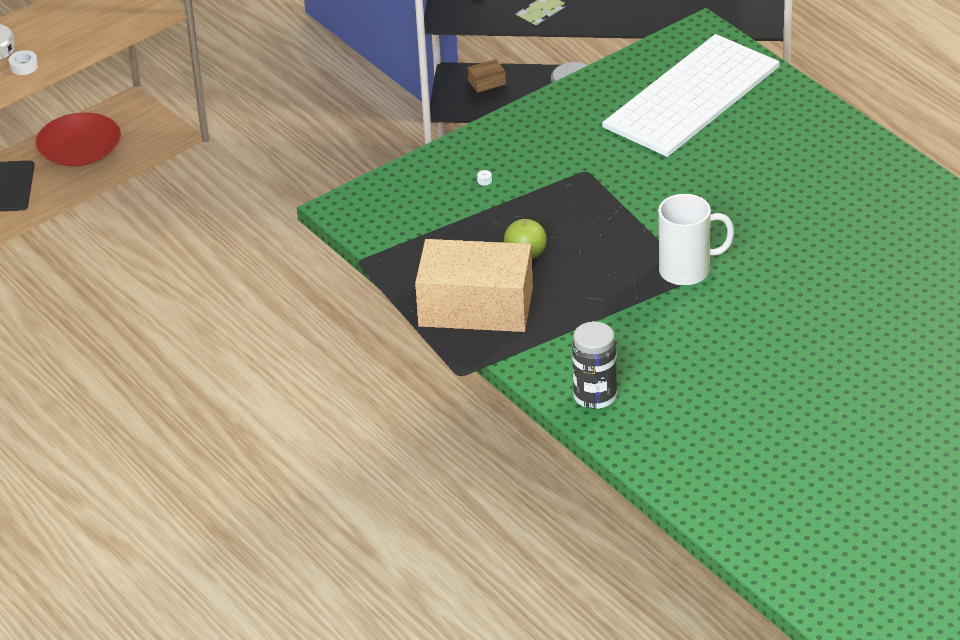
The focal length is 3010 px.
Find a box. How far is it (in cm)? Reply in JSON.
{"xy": [474, 285], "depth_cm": 440.1}
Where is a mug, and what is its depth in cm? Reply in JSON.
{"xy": [687, 238], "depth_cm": 445.5}
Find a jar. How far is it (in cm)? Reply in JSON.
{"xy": [594, 365], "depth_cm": 425.4}
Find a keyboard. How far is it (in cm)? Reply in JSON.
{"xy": [691, 95], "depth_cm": 484.7}
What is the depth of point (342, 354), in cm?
547.5
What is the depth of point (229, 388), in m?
5.417
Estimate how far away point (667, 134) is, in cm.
477.1
